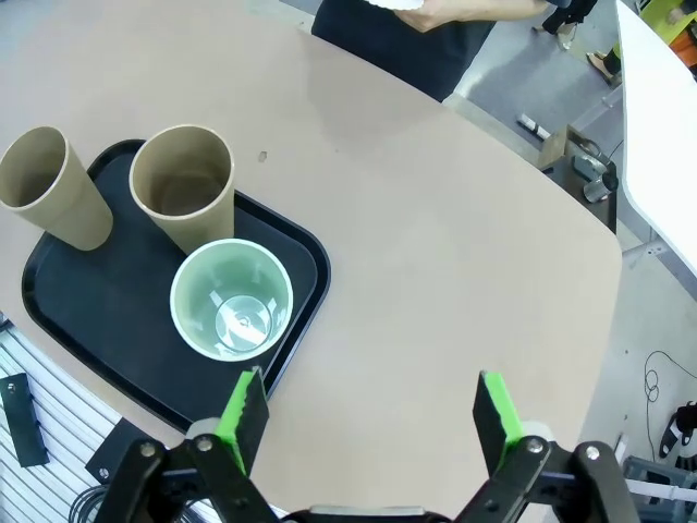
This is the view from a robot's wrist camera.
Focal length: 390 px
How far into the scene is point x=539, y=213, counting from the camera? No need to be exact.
I'd estimate 549 mm.
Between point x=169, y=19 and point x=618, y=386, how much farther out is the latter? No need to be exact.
Close to 1079 mm.
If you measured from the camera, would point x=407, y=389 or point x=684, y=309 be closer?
Point x=407, y=389 is the nearer one.
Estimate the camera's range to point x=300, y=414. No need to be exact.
That's 409 mm.
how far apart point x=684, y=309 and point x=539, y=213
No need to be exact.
Roughly 2256 mm.
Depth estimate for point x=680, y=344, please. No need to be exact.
It's 1748 mm away.
